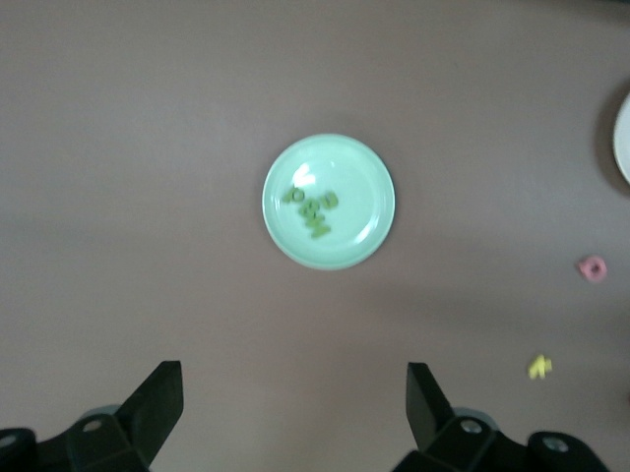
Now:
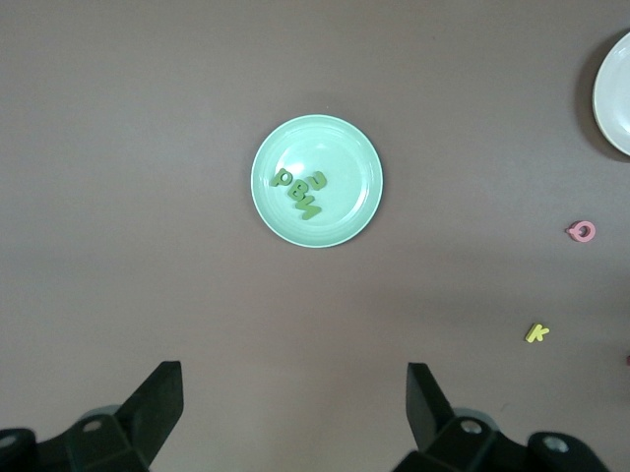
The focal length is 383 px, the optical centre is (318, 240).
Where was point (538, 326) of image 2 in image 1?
[541, 358]
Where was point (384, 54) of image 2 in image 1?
[404, 77]
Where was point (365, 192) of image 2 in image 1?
[376, 216]
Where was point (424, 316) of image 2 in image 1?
[427, 341]
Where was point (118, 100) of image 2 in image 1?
[134, 107]
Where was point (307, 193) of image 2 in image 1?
[318, 212]
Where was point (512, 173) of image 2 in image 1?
[525, 205]
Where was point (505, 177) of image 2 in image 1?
[518, 208]
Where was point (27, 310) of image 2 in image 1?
[31, 310]
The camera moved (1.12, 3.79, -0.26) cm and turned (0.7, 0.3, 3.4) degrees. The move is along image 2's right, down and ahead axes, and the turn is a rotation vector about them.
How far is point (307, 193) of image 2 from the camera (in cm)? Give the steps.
Same point in image 1: (318, 212)
Lens distortion: small
With the camera's turn undone = (318, 212) rotated by (-0.7, -0.3, -3.4) degrees = (314, 217)
Disparity in y = 217 − 193 = 24 px
Pixels from centre = 217 − 240 = -23 px
Depth = (focal length × move down − pixels from centre × move ahead) ÷ disparity = (383 × 3.79 − (-23) × (-0.26)) ÷ 24 = (1451.57 − 5.98) ÷ 24 = 1445.59 ÷ 24 = 60.2 cm
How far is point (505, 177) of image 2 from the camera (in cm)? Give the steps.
Same point in image 1: (518, 208)
Lens distortion: small
With the camera's turn undone = (518, 208) rotated by (-0.7, -0.3, -3.4) degrees = (513, 201)
Disparity in y = 201 − 177 = 24 px
Pixels from centre = 201 − 240 = -39 px
Depth = (focal length × move down − pixels from centre × move ahead) ÷ disparity = (383 × 3.79 − (-39) × (-0.26)) ÷ 24 = (1451.57 − 10.14) ÷ 24 = 1441.43 ÷ 24 = 60.1 cm
